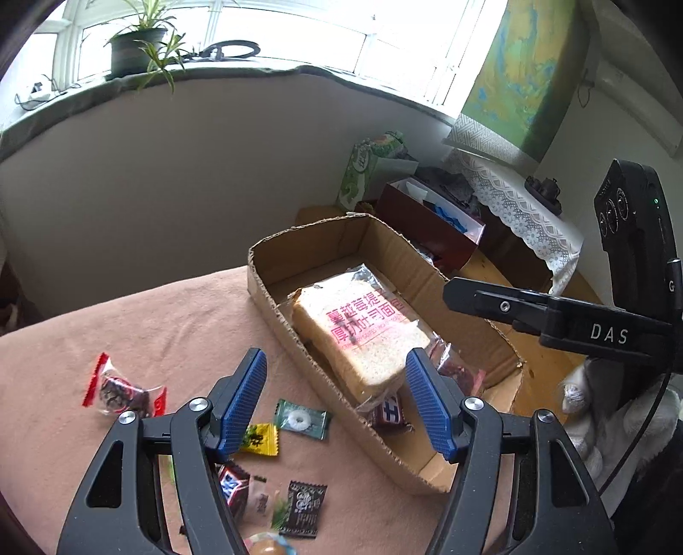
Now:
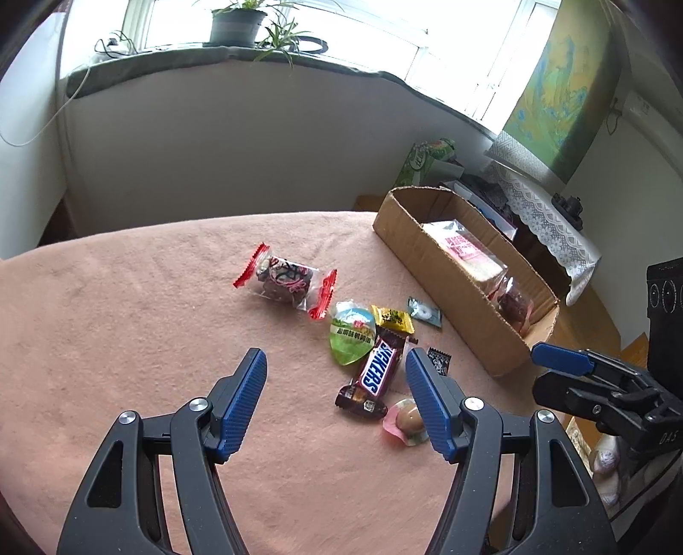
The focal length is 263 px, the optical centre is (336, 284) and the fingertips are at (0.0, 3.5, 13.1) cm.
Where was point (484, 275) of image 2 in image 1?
[388, 366]
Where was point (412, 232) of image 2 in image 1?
[271, 314]
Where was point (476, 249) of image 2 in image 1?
[387, 316]
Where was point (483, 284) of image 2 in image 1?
[379, 387]
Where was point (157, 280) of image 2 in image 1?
[39, 392]
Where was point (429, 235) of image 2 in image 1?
[305, 311]
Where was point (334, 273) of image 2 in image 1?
[164, 391]
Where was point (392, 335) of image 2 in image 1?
[239, 465]
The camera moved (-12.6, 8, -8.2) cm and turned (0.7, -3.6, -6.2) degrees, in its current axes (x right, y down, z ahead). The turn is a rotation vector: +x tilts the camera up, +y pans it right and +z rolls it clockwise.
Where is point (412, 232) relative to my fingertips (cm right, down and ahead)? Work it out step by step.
Match in image 1: (271, 314)
Lens distortion: small
With the camera's turn undone = (271, 314) rotated by (-0.7, 3.6, 6.2) degrees = (285, 311)
Shift in x = 285 − 412 = -127 px
Pixels from centre = 285 − 336 = -51 px
Depth = (focal length × move right − pixels from centre × move ahead) ÷ shift = (263 × (-12.6) − (-51) × (-8.2)) ÷ (-127) = (-3313.8 − 418.2) ÷ (-127) = -3732 ÷ (-127) = 29.4 cm
Right of the camera ≈ 8.9 cm
Down from the camera ≈ -6.1 cm
From the fingertips = (right, down, depth) − fingertips = (8.9, -6.1, 29.4) − (0.0, 3.5, 13.1) = (8.9, -9.6, 16.3) cm
Between the fingers? no
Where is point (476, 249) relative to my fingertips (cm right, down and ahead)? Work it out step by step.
Match in image 1: (387, 316)
Lens distortion: too large to triangulate
Estimated depth ≈ 29.6 cm
Right of the camera ≈ 17.6 cm
Down from the camera ≈ -4.3 cm
From the fingertips = (right, down, depth) − fingertips = (17.6, -4.3, 29.6) − (0.0, 3.5, 13.1) = (17.6, -7.8, 16.5) cm
Between the fingers? no
